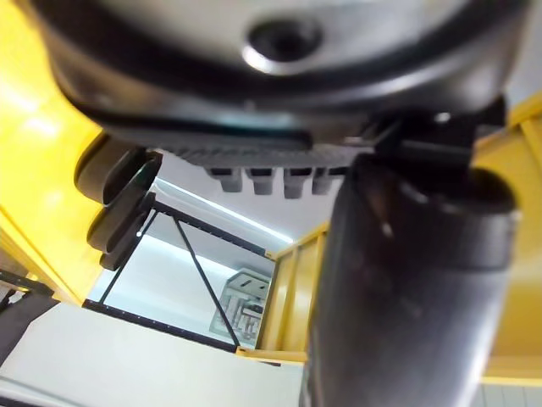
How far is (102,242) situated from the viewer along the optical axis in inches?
21.28

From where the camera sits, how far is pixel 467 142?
5.0 centimetres

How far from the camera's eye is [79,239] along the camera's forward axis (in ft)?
1.63

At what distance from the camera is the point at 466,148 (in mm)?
49

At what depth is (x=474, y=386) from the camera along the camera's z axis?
52mm

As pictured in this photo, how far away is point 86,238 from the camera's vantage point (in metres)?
0.53

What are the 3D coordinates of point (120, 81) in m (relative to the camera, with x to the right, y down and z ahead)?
(-0.029, -0.024, 0.045)

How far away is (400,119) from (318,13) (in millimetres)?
25

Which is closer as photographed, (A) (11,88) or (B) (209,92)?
(B) (209,92)

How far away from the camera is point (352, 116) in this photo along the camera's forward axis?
0.05m

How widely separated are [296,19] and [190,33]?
0.02 meters

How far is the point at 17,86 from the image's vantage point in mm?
191

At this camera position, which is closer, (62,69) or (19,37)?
(62,69)

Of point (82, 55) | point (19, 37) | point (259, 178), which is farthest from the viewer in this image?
point (19, 37)

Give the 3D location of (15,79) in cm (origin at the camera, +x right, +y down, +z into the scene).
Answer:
(-20.2, -10.5, 18.6)

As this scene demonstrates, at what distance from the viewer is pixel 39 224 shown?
32.5 centimetres

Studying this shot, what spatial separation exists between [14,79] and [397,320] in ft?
0.95

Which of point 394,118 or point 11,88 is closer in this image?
point 394,118

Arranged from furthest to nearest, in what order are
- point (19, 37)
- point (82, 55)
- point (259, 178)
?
point (19, 37)
point (259, 178)
point (82, 55)

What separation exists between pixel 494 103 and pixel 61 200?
18.40 inches

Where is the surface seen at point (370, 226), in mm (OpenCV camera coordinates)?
(19, 2, 54)

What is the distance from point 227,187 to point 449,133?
0.244 feet

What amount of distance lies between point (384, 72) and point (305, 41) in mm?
15
